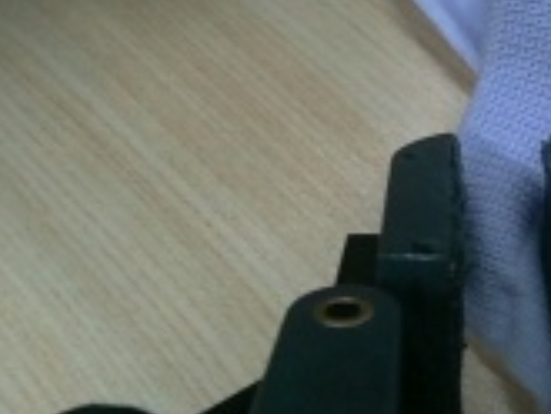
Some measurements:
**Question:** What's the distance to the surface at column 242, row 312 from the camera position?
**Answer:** 4.7 inches

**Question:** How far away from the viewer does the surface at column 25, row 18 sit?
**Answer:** 6.1 inches

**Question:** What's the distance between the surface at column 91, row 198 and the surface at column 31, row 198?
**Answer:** 0.4 inches

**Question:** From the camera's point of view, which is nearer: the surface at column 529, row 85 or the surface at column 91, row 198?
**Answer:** The surface at column 529, row 85

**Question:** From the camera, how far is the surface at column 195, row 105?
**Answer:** 5.4 inches

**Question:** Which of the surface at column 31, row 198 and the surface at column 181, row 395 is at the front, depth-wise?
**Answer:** The surface at column 181, row 395

